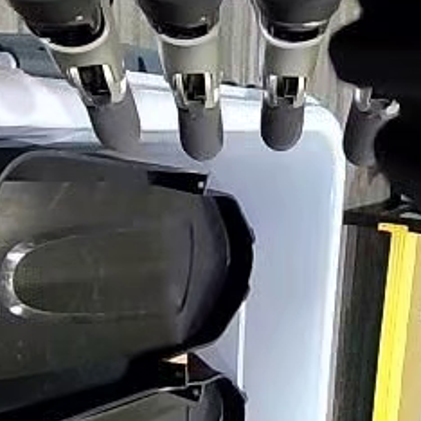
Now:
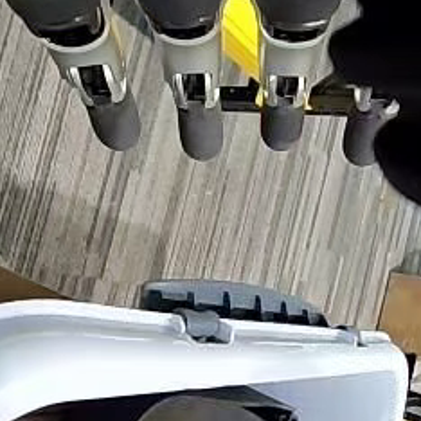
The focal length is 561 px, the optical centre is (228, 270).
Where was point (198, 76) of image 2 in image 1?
on the gripper
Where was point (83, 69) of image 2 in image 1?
on the gripper
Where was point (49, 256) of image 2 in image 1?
out of view
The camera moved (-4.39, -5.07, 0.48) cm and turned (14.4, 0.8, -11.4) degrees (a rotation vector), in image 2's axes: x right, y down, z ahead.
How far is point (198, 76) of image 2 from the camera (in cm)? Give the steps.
Same point in image 1: it moves with the camera, so can't triangulate
Estimated depth ≈ 15.8 cm
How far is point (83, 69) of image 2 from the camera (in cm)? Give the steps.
Same point in image 1: it moves with the camera, so can't triangulate
Estimated depth ≈ 14.2 cm
